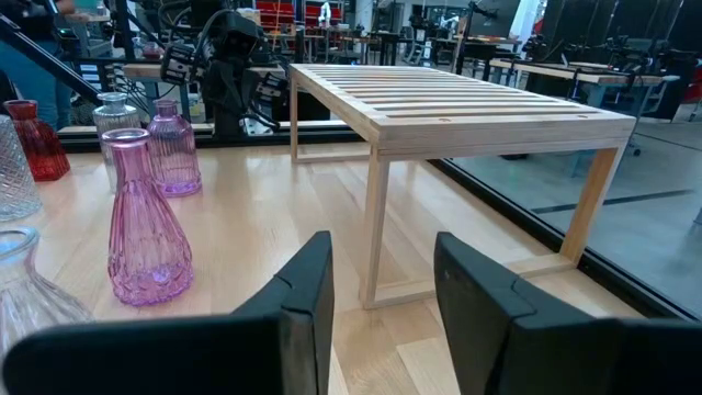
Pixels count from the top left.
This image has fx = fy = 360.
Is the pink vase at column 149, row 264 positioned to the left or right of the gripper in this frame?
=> The answer is left.
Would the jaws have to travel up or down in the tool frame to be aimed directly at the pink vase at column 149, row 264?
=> It's down in the gripper's frame.
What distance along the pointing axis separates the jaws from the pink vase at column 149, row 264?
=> 165 millimeters.
